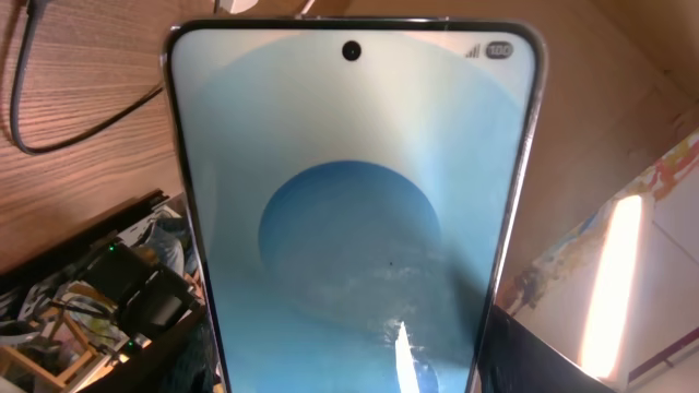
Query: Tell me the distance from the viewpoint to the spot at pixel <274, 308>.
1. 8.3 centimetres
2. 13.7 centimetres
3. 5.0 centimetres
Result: 1
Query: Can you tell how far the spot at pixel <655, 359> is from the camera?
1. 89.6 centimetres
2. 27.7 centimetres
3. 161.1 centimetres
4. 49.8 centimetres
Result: 3
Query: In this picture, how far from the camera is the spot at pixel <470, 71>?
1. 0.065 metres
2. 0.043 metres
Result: 1
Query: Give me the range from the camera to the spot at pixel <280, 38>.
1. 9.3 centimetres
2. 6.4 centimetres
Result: 2
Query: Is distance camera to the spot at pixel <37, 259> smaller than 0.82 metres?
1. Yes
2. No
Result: 1
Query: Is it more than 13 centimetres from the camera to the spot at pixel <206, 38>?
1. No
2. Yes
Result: 1
